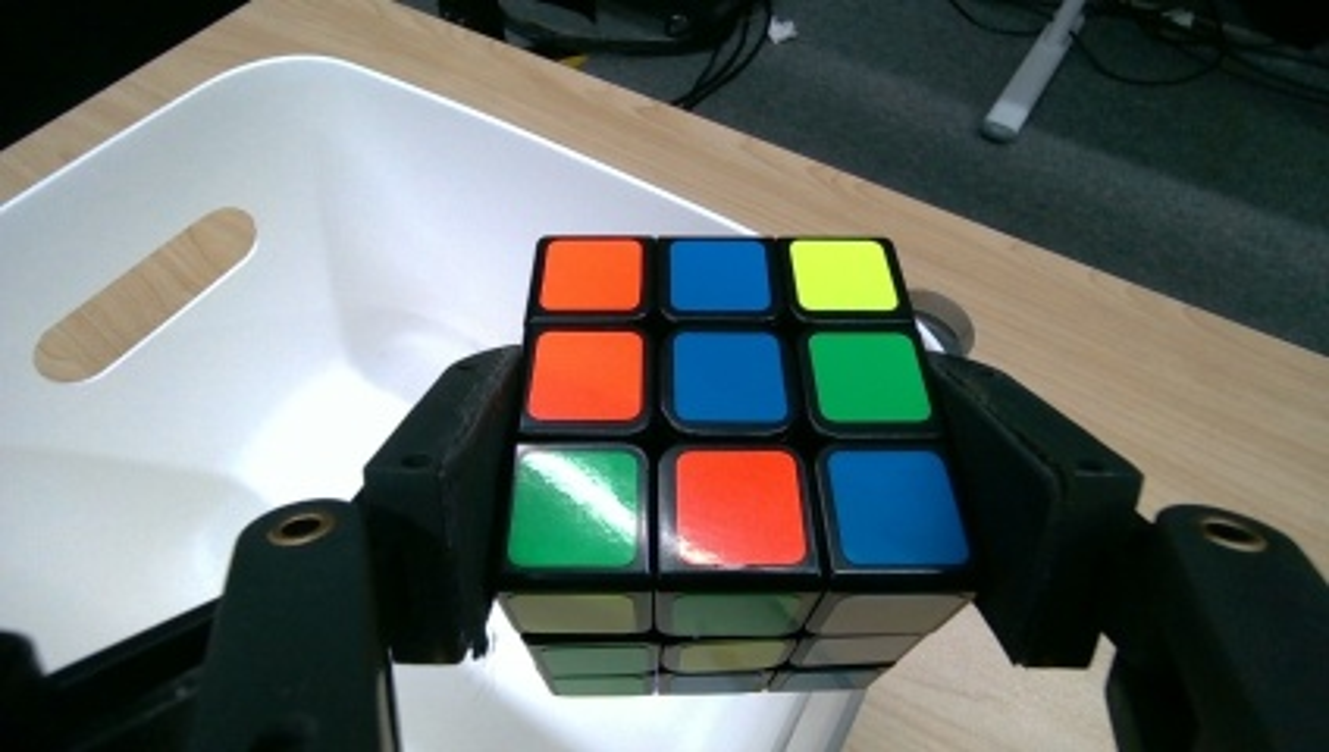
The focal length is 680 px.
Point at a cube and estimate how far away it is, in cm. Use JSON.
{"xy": [725, 421], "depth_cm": 9.0}
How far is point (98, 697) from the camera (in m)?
0.060
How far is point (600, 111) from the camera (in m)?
0.442
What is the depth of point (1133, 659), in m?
0.067
